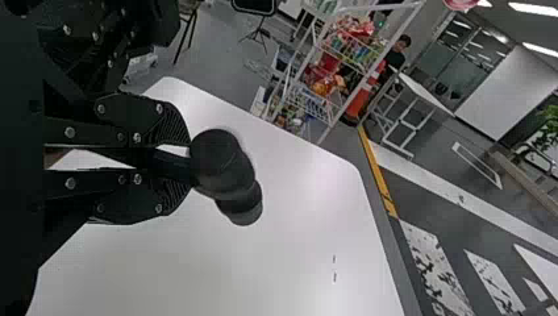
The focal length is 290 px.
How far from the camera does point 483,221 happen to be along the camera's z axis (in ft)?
10.602

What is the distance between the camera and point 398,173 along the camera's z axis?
3085mm

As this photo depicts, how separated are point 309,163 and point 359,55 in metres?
0.751

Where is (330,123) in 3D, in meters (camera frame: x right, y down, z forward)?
(0.218, -0.154, 1.314)

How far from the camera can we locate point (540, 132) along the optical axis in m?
6.822

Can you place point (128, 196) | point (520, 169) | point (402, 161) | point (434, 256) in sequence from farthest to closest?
point (520, 169) → point (402, 161) → point (434, 256) → point (128, 196)

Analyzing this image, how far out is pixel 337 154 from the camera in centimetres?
275.1

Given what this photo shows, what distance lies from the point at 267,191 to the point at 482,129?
28.057 ft

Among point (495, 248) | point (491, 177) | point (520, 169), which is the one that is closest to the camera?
point (495, 248)

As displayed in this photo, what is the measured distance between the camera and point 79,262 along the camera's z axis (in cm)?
31.4

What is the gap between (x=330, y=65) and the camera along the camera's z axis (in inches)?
62.31

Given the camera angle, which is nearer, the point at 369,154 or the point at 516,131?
the point at 369,154

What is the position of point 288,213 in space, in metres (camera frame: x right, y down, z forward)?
(0.010, 0.110, 0.548)

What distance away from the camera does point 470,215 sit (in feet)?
10.416

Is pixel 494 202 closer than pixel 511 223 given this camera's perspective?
No

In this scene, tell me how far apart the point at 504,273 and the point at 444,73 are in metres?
5.241

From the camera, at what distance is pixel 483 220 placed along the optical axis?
128.23 inches

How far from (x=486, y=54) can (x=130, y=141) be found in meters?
7.863

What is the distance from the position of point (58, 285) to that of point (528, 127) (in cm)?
935.0

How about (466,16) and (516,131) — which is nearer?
(466,16)

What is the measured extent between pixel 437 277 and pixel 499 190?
383.8 centimetres

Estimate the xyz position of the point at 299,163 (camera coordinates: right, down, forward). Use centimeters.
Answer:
(3.9, 1.8, 71.0)

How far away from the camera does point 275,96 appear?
182.0 centimetres
